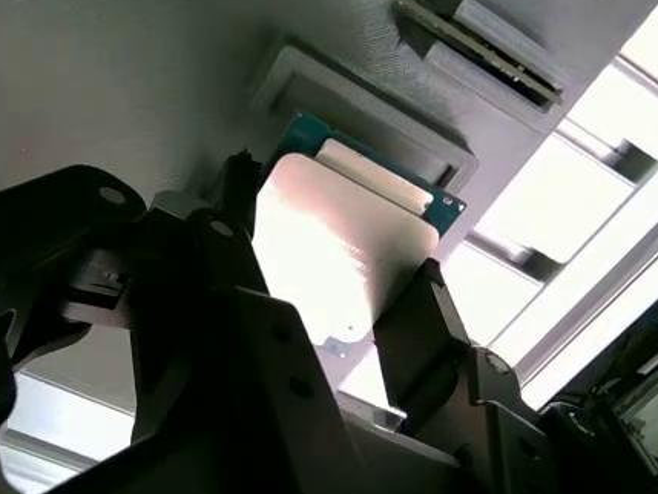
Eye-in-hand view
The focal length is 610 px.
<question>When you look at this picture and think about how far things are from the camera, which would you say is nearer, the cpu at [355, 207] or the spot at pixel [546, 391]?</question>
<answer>the cpu at [355, 207]</answer>
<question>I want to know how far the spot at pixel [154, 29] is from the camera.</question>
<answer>14.7 cm</answer>
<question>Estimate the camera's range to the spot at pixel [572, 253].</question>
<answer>19.6 cm</answer>
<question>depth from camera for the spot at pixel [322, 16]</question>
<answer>14.9 cm</answer>
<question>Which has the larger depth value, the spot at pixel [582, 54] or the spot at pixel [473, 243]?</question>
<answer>the spot at pixel [473, 243]</answer>
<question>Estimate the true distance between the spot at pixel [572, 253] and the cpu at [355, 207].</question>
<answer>8.8 cm</answer>
